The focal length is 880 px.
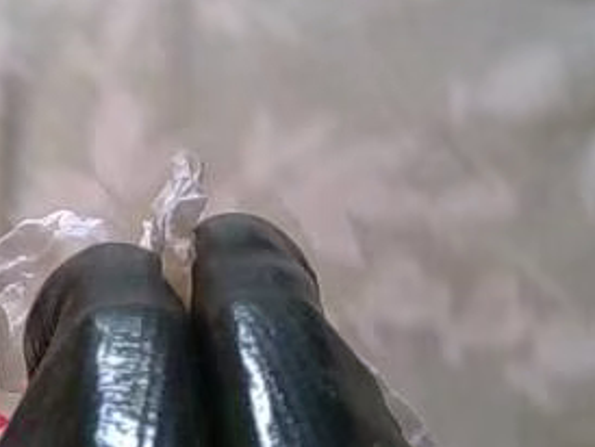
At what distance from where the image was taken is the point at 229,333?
7.0 cm

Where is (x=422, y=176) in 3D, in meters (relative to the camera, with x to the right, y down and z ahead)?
(0.036, -0.013, 0.274)

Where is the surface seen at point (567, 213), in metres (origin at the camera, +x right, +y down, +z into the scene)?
(0.075, -0.002, 0.263)

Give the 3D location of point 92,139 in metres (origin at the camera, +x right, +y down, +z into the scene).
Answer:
(-0.069, -0.028, 0.288)

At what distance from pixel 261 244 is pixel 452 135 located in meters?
0.204

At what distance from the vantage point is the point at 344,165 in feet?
0.911

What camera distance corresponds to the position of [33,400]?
2.51 inches

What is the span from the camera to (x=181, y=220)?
0.351ft

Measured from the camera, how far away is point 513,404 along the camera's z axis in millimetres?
222

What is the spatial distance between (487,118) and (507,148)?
0.014m

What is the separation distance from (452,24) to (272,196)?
10.1 cm

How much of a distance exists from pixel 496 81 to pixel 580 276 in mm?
82

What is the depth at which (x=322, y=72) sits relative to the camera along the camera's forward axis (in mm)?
308

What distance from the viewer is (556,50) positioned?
1.014 ft

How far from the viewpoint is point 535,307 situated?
0.241m

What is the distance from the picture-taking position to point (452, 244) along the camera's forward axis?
0.839ft

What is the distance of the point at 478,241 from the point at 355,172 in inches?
1.72
